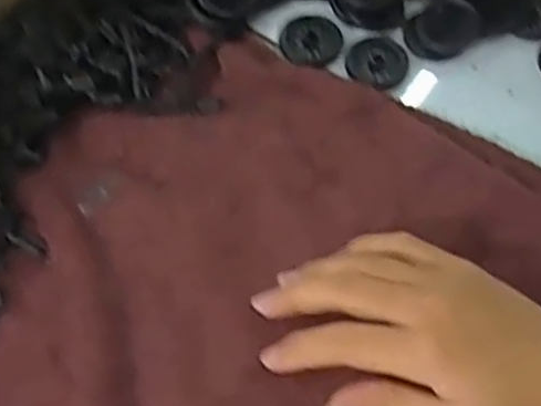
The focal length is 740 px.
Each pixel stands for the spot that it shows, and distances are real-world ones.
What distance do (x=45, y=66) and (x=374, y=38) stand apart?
188mm

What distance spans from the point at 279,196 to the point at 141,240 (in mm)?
74

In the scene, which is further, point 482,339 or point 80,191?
point 80,191

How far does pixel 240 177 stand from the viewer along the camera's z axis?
0.393m

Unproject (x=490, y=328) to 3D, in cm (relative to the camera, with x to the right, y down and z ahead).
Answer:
(9.8, 5.6, 32.4)

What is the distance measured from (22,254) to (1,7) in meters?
0.143

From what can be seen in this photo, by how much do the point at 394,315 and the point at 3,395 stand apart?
0.180 m

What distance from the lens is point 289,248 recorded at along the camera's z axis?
1.234ft

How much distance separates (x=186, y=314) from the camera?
36.2 cm

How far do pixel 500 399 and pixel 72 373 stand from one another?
7.57 inches

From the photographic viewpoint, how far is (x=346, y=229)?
38.4 cm

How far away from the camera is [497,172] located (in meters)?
0.396

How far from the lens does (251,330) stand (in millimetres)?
359

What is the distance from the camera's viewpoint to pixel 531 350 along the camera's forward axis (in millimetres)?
322

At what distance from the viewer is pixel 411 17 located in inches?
17.41

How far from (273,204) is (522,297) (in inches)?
5.24

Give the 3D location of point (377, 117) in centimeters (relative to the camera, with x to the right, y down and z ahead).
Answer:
(6.0, -4.8, 40.8)

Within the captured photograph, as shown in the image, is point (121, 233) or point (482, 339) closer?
point (482, 339)

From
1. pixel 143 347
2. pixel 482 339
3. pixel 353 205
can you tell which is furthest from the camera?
pixel 353 205

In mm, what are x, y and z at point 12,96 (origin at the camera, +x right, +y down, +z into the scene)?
(-134, -56, 395)

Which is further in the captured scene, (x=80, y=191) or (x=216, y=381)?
(x=80, y=191)

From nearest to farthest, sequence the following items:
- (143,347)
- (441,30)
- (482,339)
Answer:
(482,339) → (143,347) → (441,30)

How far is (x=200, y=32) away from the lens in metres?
0.429
